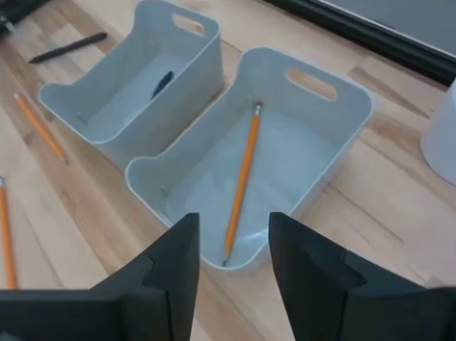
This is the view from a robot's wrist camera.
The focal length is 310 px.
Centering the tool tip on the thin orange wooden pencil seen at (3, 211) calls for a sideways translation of 260mm left.
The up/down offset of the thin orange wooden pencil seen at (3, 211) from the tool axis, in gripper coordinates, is 128mm down.
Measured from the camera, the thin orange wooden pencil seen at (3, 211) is 385mm away.
